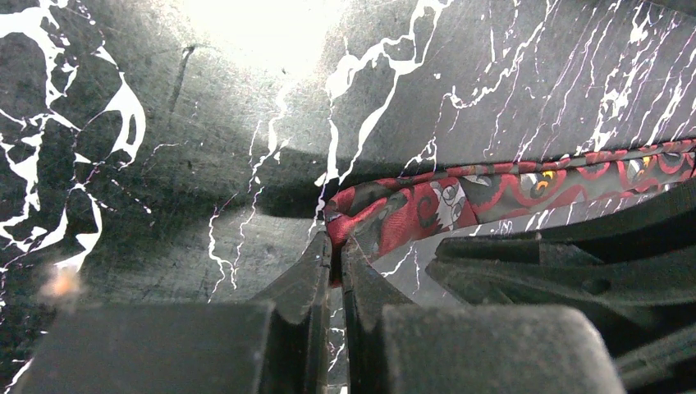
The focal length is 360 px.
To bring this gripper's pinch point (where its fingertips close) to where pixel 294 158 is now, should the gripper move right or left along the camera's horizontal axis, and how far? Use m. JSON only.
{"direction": "left", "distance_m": 0.019}

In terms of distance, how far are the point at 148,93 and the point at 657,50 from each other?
376 mm

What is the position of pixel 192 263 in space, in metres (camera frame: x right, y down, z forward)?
(-0.067, 0.028, 0.159)

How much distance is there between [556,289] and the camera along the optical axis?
143 mm

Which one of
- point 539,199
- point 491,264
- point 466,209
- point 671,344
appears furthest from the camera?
point 539,199

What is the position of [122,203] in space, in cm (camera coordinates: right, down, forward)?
(-8.4, 0.1, 13.5)

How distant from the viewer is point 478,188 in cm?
22.4

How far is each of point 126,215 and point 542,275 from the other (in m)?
0.173

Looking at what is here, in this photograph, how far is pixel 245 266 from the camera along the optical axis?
173 mm

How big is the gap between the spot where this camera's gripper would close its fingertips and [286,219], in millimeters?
36

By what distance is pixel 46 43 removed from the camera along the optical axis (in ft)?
0.351

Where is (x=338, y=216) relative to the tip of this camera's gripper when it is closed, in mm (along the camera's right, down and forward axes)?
(1, -11, 4)

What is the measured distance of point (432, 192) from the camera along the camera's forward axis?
0.651 ft

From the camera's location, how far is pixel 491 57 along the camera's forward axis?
200 millimetres

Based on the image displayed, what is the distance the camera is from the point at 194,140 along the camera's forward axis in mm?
139

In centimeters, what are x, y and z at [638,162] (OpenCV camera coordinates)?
(27.6, -3.5, 32.6)

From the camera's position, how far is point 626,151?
1.057 feet

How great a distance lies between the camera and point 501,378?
3.0cm

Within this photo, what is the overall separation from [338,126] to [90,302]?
0.129 m

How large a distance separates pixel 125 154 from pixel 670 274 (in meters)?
0.196

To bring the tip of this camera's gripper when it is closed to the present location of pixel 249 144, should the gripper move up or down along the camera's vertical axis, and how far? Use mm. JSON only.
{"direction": "up", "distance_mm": 42}

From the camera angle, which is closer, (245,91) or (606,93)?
(245,91)

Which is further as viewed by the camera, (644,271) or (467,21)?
(467,21)

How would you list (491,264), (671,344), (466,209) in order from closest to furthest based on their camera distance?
(671,344)
(491,264)
(466,209)

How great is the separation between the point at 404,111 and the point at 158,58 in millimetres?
114

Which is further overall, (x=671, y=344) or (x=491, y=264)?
(x=491, y=264)

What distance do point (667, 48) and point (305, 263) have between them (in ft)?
1.220
